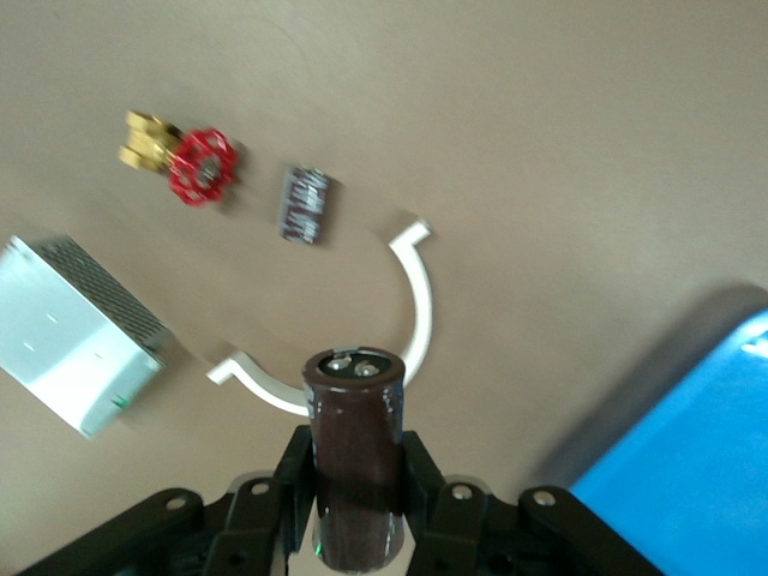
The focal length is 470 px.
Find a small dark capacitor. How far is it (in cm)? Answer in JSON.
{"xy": [306, 205], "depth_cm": 30.6}
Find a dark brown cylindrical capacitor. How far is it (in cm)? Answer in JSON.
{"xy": [355, 439], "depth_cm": 12.5}
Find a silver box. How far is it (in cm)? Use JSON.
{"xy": [72, 335], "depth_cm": 33.4}
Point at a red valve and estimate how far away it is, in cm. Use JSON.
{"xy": [198, 168], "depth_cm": 29.1}
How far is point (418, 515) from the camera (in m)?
0.107
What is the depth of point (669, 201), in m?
0.310
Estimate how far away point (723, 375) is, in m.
0.338
